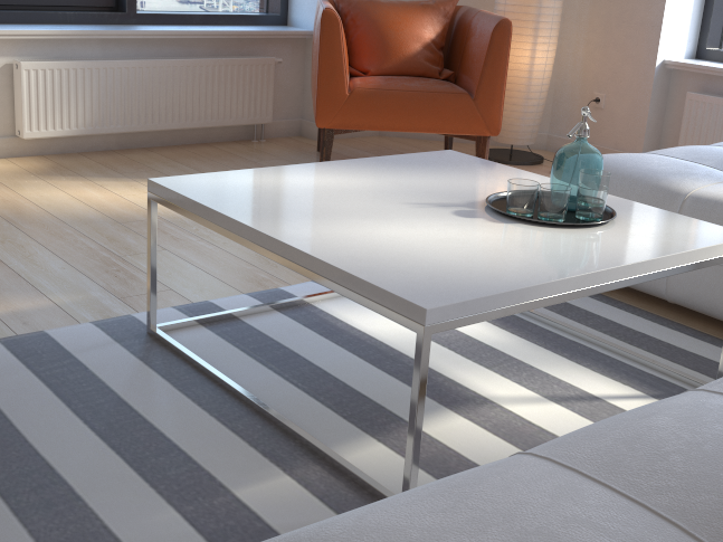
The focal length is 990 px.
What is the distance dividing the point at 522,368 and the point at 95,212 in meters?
1.96

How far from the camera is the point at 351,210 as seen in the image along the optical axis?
94.9 inches

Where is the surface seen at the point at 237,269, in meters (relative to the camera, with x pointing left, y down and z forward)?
(0.42, 0.00, 3.32)

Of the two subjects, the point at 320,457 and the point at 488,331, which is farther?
the point at 488,331

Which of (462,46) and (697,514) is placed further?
(462,46)

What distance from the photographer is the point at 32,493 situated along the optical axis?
1905mm

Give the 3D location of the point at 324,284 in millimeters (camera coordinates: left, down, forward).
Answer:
(76, 27, 2021)

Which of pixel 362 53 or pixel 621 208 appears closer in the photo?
pixel 621 208

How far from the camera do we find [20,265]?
10.5ft

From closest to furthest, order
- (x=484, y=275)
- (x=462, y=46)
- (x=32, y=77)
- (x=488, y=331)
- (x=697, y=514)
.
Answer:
(x=697, y=514) < (x=484, y=275) < (x=488, y=331) < (x=32, y=77) < (x=462, y=46)

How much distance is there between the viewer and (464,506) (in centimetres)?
119

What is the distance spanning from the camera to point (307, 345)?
2703 mm

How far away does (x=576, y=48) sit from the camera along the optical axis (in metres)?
5.52

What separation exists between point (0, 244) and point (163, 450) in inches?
63.6

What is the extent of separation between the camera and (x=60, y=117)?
4.67 metres

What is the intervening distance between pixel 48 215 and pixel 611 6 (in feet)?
10.5

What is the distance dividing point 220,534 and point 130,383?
68 centimetres

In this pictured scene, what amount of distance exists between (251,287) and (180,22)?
257 centimetres

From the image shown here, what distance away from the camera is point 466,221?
238 centimetres

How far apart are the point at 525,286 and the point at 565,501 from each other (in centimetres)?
78

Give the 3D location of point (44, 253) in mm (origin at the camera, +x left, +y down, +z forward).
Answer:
(1078, -61, 3344)

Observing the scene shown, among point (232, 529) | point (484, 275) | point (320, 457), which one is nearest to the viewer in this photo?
point (232, 529)

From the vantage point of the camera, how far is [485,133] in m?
4.61
